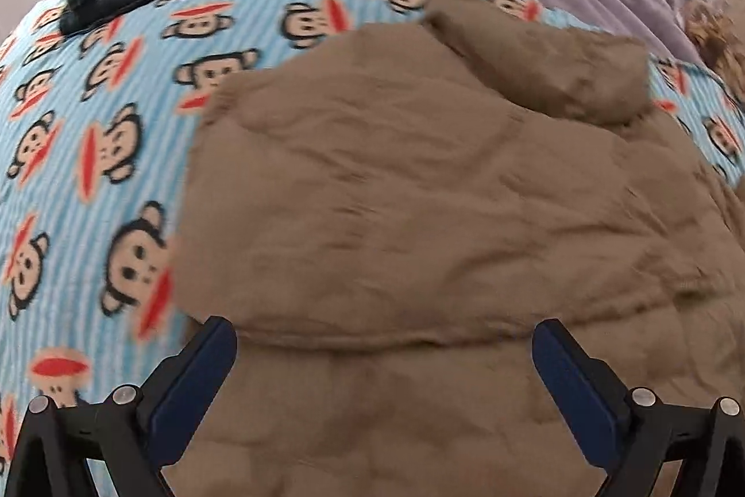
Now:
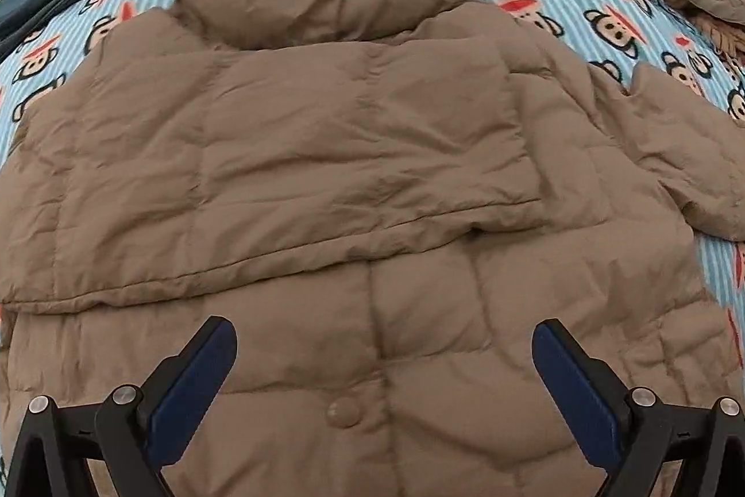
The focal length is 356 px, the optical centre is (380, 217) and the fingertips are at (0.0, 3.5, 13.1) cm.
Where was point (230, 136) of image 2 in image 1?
[549, 194]
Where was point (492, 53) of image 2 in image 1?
[686, 164]
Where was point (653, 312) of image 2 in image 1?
out of view
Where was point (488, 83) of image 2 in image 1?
[686, 188]
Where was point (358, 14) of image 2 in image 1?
[603, 104]
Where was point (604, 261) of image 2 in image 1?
[737, 322]
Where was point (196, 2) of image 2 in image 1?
[474, 40]
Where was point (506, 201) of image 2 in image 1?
[701, 276]
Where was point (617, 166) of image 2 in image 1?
[738, 256]
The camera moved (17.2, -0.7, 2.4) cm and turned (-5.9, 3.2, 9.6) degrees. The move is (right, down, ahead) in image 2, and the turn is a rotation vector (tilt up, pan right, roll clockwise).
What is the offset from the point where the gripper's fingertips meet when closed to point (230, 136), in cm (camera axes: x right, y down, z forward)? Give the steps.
In image 1: (549, 194)
Lens distortion: too large to triangulate
Depth by eye ≈ 17.9 cm
Right of the camera ≈ -8.3 cm
Down from the camera ≈ -4.4 cm
Offset = (right, down, depth) - fingertips = (-8.3, -4.4, 17.9) - (0.0, 3.5, 13.1) = (-8.3, -7.9, 4.8) cm
Would closing now pinch that exact spot? no
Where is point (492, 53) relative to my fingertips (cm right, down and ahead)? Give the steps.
In image 1: (686, 164)
Lens distortion: too large to triangulate
Depth by eye ≈ 20.8 cm
Right of the camera ≈ 7.3 cm
Down from the camera ≈ -10.8 cm
Offset = (right, down, depth) - fingertips = (7.3, -10.8, 20.8) - (0.0, 3.5, 13.1) = (7.3, -14.3, 7.7) cm
Would closing now pinch that exact spot? no
